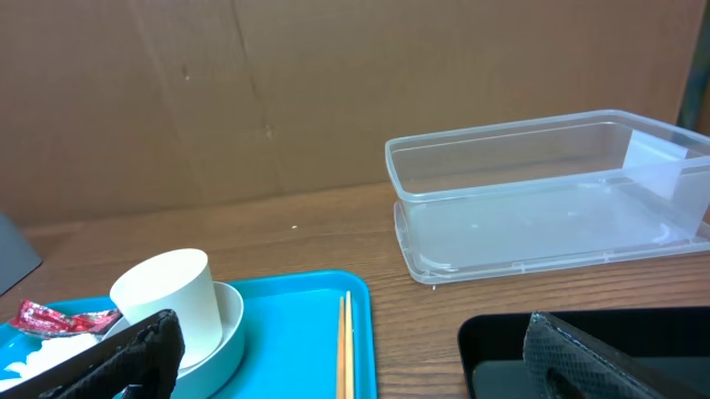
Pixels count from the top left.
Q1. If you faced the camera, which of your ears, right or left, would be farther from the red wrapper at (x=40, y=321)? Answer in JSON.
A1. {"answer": "left"}

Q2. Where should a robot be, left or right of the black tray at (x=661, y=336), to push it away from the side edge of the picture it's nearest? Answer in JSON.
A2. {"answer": "right"}

